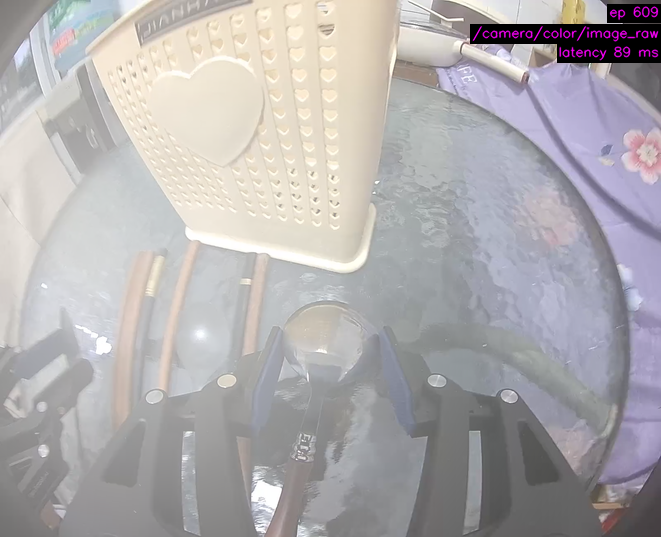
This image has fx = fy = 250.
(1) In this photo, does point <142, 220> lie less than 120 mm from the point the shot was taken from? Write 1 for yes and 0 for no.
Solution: 0
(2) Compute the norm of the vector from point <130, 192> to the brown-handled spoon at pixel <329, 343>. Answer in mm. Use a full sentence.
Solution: The straight-line distance between point <130, 192> and the brown-handled spoon at pixel <329, 343> is 279 mm.
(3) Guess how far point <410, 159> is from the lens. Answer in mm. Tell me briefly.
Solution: The image puts point <410, 159> at a depth of 218 mm.
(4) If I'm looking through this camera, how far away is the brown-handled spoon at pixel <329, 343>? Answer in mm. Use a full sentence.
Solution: Along the camera's viewing axis, the brown-handled spoon at pixel <329, 343> is 110 mm out.
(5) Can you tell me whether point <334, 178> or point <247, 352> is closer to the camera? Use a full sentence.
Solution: Between point <334, 178> and point <247, 352>, the one more in the foreground is point <334, 178>.
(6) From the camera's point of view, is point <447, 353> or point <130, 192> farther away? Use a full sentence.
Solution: Measured from the camera, the farther of point <130, 192> and point <447, 353> is point <130, 192>.
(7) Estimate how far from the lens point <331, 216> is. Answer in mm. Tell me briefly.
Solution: Point <331, 216> lies at roughly 116 mm from the camera.
